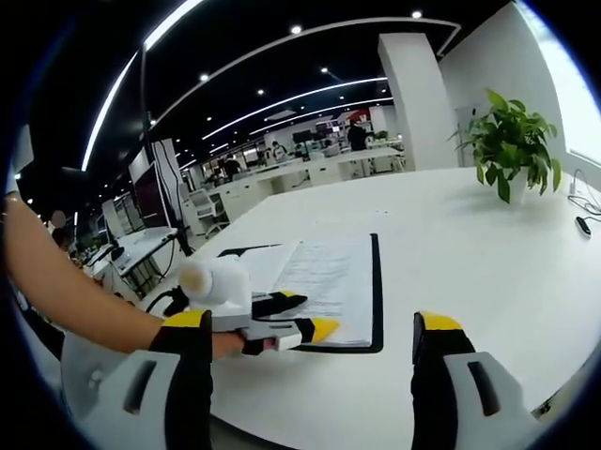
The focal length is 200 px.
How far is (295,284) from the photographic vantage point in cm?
36.2

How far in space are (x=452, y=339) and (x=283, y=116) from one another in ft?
21.729

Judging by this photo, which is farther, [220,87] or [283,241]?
[220,87]

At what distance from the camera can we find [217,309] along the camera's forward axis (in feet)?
0.528

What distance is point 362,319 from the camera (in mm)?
245

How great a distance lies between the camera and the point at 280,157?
559.9 cm

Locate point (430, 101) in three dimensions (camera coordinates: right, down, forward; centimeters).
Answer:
(166.8, -175.9, 190.0)

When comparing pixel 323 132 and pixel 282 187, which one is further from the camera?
pixel 323 132

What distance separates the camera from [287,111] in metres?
5.415

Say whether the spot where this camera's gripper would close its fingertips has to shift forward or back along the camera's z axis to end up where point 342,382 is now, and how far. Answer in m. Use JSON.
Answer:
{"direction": "forward", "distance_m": 0.051}

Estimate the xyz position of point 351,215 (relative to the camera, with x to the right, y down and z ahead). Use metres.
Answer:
(0.139, -0.048, 0.631)

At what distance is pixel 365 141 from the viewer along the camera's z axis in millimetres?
4280

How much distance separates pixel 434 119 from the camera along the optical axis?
6.581 feet

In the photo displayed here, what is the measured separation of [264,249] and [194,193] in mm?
3222

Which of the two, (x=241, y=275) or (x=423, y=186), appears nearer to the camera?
(x=241, y=275)

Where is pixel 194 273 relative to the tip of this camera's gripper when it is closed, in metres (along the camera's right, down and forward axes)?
(-0.103, -0.024, 0.025)

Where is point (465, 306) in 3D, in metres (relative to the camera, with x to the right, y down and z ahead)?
(0.229, 0.112, 0.206)

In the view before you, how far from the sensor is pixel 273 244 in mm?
578

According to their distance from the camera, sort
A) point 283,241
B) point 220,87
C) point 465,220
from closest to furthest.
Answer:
point 465,220 → point 283,241 → point 220,87

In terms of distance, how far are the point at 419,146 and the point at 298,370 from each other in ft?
9.423

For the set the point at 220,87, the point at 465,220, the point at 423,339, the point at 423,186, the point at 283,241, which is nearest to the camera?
the point at 423,339

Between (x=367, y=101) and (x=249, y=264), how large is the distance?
6735 millimetres

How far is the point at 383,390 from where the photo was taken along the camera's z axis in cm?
15.2

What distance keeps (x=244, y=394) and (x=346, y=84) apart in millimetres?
5693

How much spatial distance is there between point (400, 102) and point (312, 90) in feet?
9.906

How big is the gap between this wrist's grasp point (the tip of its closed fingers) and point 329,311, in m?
0.164

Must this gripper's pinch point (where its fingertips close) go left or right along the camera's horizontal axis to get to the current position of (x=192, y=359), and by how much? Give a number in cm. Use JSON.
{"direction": "left", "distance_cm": 7.2}
